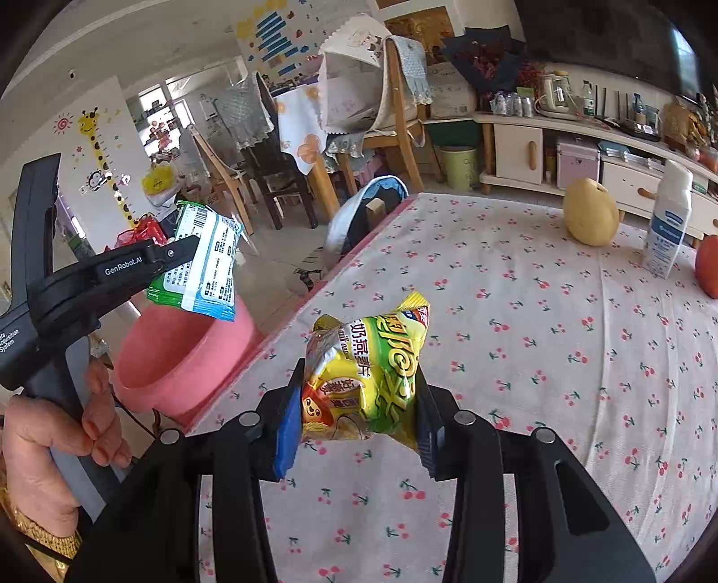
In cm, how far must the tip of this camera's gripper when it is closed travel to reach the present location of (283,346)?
16.8

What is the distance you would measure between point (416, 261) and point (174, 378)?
0.958 ft

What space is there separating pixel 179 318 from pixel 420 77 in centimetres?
136.6

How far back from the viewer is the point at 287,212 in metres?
1.91

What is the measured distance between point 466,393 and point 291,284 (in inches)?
24.18

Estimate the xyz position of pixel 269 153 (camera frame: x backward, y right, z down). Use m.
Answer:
(-1.313, -0.502, -0.790)

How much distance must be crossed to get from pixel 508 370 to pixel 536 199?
1.35 meters

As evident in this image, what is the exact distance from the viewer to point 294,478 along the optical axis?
0.17 meters

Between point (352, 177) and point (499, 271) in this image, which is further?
point (352, 177)

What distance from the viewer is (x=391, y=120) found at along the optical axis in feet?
3.73

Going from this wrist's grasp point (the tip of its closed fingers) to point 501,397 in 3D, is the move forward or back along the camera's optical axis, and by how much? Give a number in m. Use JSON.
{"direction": "forward", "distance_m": 0.046}

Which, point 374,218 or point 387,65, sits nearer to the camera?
point 374,218

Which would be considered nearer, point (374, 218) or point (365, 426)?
point (365, 426)

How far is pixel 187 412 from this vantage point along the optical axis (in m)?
0.24

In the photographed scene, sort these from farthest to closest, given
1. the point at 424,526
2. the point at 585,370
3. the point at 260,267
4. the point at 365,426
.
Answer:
the point at 260,267 → the point at 585,370 → the point at 424,526 → the point at 365,426

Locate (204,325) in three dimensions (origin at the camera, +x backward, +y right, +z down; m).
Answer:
(-0.408, -0.261, 0.047)

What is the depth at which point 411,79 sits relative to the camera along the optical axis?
0.95 m

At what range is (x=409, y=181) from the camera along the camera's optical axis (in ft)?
5.54

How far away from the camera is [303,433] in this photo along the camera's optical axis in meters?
0.09

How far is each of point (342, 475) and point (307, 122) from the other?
1.36 m

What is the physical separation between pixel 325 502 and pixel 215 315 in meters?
0.16

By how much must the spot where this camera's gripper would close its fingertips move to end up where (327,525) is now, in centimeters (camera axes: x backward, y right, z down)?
(-0.9, -2.3, 11.7)

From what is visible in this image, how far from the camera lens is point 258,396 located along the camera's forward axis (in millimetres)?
237

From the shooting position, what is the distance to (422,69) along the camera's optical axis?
3.184ft

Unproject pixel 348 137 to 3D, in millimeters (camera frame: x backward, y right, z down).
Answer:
(-1257, -67, -822)

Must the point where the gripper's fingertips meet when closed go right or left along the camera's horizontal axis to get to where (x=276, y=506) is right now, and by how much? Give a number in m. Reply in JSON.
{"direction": "left", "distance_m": 0.063}

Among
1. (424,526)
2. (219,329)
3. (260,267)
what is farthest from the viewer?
(260,267)
